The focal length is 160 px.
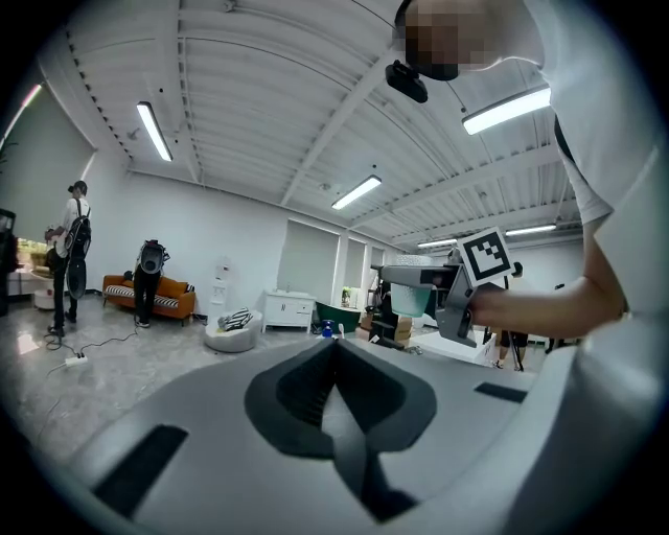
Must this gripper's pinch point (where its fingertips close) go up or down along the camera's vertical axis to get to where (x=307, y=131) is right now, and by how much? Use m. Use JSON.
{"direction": "up", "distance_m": 1.712}

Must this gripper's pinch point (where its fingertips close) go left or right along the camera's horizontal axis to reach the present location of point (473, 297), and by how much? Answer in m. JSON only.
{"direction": "right", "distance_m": 0.177}

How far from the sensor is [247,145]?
1808mm

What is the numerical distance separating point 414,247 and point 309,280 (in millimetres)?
3739

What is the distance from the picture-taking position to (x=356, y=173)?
7.640ft

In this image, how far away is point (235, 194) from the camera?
291.4cm

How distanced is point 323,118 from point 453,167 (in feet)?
6.150

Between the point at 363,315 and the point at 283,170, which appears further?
the point at 363,315

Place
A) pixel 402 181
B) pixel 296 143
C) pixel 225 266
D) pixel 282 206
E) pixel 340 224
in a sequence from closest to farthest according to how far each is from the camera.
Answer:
pixel 296 143 < pixel 402 181 < pixel 225 266 < pixel 282 206 < pixel 340 224

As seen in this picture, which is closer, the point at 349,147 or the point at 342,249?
the point at 349,147

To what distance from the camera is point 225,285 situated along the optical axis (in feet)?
8.317

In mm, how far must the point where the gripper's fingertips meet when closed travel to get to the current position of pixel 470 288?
170

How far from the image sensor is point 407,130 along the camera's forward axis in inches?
54.03

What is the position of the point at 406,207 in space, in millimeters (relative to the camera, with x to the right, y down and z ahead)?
(1382, -1096, 2751)

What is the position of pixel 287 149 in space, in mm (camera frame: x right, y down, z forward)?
(-654, -1657, 1928)

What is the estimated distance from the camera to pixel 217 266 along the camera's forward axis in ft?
8.372

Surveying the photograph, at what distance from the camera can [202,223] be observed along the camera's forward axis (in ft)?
8.411

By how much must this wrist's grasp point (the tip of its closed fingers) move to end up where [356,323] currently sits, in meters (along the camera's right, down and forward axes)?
(0.573, 1.403, 3.632)

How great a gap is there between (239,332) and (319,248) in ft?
8.878

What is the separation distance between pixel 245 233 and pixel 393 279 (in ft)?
11.390

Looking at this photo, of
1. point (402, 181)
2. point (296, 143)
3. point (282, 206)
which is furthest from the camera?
point (282, 206)

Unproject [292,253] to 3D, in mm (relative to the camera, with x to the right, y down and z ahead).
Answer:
(-962, -266, 3587)

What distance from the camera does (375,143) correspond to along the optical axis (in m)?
1.673

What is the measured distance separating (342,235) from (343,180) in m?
1.915

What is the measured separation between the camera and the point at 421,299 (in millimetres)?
228

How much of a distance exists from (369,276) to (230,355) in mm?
4070

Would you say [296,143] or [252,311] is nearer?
[296,143]
